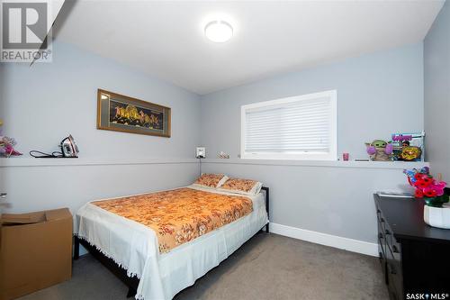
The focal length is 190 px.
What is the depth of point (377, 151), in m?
2.250
